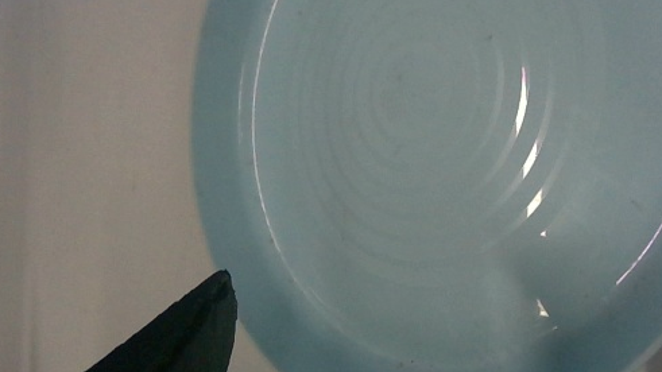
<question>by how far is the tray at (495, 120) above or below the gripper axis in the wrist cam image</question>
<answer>A correction of 1.1 centimeters up.</answer>
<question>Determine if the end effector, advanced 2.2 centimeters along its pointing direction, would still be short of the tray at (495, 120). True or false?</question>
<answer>True.</answer>
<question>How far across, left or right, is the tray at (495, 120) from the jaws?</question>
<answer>I'd say 1.3 centimeters to the right.</answer>
